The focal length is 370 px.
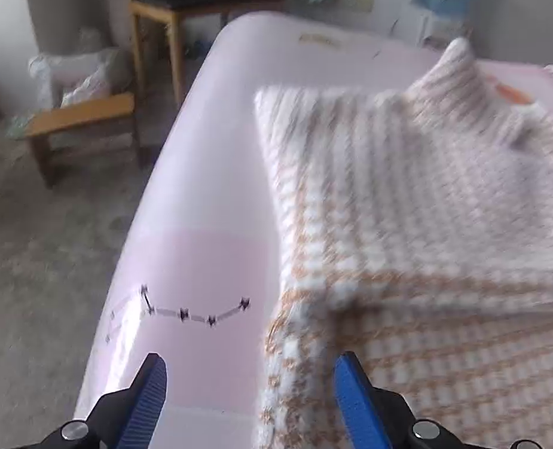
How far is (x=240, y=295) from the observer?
0.591 ft

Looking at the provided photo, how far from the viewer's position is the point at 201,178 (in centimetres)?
23.7

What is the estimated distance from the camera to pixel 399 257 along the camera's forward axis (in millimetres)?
171

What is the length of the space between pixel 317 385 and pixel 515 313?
124 millimetres

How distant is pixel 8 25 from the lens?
0.928 m

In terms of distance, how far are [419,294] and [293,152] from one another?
0.383 feet

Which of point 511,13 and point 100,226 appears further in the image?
point 511,13

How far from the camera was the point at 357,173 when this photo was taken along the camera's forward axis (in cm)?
22.7

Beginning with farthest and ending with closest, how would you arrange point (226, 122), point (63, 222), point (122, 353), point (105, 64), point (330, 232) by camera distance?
point (105, 64) > point (63, 222) > point (226, 122) > point (330, 232) > point (122, 353)

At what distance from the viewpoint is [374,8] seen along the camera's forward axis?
1531mm

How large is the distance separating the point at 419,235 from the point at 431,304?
0.041 metres

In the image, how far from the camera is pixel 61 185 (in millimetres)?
930

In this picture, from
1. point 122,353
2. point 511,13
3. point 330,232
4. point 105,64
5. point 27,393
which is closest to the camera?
point 122,353

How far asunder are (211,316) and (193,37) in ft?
5.358

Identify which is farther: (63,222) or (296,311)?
(63,222)

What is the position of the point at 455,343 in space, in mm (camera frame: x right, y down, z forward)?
(90, 56, 161)

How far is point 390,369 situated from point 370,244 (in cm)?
6.2

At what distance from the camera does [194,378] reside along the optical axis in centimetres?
14.9

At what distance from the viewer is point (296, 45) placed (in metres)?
0.423

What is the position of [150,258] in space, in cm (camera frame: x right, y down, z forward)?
(-7.0, 1.8, 19.5)

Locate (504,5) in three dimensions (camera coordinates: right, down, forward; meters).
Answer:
(1.202, -1.194, 1.398)

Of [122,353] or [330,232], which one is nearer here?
[122,353]

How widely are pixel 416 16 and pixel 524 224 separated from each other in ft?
5.234
